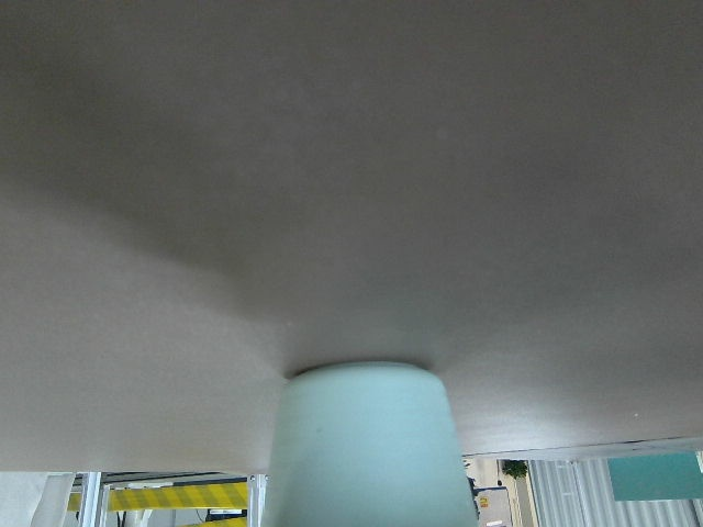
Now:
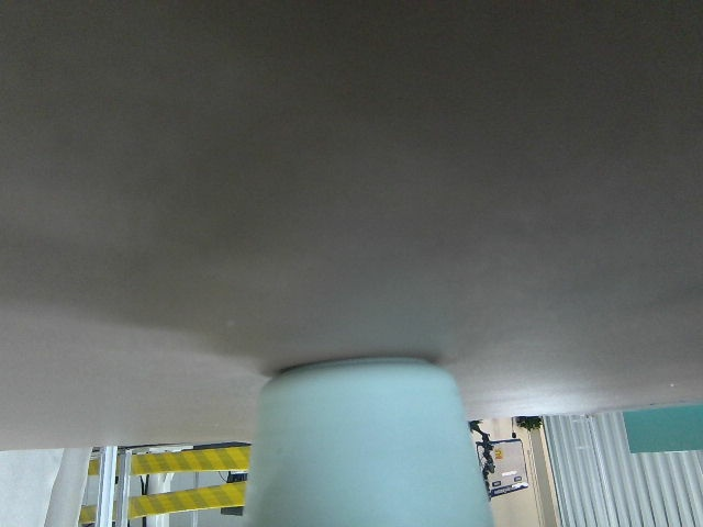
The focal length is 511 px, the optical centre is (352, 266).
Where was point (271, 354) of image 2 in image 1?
[303, 352]
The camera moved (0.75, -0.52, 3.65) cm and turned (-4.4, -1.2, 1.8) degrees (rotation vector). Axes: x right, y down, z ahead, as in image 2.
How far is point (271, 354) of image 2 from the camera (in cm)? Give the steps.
In image 1: (303, 352)
Lens distortion: small
Corrected for the turn = (303, 352) rotated by (4.4, 1.2, -1.8) degrees = (316, 313)
Shift in x = 316 - 271 = 45 px
Pixels from centre = 316 - 352 = -36 px
Depth = (focal length * move right - pixels from centre * move ahead) / shift = (511 * 0.75 - (-36) * 3.65) / 45 = (383.25 - (-131.4)) / 45 = 514.65 / 45 = 11.4 cm
